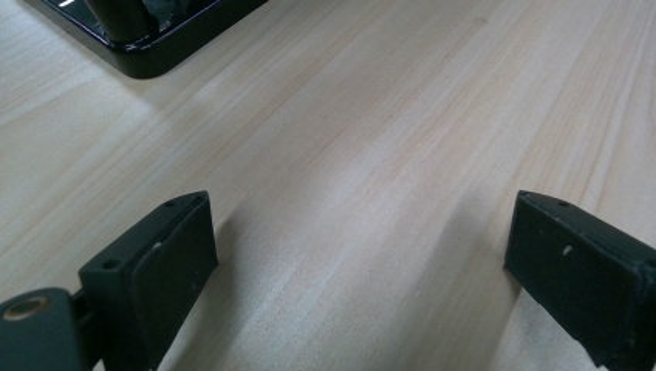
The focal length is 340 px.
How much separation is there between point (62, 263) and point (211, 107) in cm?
6.9

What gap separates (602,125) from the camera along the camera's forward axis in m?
0.125

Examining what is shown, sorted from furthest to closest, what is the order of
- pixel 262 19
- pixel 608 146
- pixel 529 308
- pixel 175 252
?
pixel 262 19 → pixel 608 146 → pixel 529 308 → pixel 175 252

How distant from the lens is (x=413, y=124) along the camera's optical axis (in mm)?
124

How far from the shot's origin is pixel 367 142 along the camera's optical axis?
120 millimetres

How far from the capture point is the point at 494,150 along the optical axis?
0.391 ft

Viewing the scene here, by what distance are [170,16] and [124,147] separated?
5.5 centimetres

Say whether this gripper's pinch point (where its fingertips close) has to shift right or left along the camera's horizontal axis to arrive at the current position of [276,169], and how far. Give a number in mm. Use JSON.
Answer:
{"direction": "left", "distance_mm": 27}

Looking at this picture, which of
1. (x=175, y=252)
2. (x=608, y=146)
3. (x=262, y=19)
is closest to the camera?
(x=175, y=252)

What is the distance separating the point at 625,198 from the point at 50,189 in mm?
191

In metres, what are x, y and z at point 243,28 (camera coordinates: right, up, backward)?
(-0.037, 0.070, -0.148)

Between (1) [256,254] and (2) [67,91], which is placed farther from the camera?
(2) [67,91]

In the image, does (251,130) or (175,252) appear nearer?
(175,252)

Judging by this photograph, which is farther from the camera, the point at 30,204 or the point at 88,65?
the point at 88,65

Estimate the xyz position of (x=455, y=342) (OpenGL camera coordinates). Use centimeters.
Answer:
(3.4, -4.2, -9.0)

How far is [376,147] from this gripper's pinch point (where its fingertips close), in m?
0.023

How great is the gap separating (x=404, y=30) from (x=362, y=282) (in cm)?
11.2

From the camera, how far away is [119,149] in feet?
0.386

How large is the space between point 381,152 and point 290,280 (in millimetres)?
54

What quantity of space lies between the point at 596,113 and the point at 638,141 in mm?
17

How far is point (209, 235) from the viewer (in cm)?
8.4

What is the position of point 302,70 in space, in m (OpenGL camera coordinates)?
(-0.011, 0.047, -0.136)

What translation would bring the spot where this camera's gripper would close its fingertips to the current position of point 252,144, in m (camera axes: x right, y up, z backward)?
(-0.036, 0.022, -0.006)

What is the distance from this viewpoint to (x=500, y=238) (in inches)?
4.09

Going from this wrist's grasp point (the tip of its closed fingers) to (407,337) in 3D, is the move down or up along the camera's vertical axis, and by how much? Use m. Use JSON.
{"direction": "down", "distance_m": 0.034}

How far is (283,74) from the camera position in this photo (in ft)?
0.443

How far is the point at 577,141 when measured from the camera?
0.399 ft
